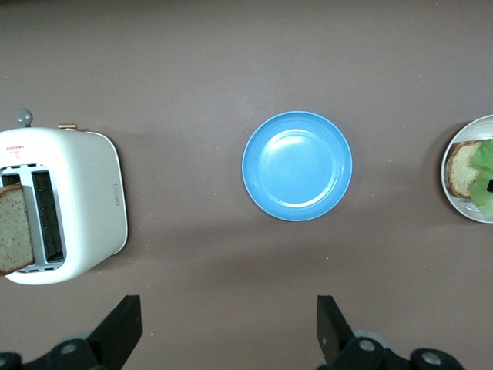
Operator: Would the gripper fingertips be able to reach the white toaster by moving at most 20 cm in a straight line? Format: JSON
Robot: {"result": false}
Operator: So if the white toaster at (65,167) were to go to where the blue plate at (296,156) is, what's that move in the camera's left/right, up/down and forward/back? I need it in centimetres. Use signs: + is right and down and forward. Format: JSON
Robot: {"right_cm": 34.0, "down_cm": -3.1, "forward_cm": 14.6}
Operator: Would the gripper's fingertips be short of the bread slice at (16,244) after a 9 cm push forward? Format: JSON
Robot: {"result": true}
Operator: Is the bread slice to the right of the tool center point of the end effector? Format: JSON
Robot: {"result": false}
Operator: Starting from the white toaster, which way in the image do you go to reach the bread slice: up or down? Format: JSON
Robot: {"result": "down"}
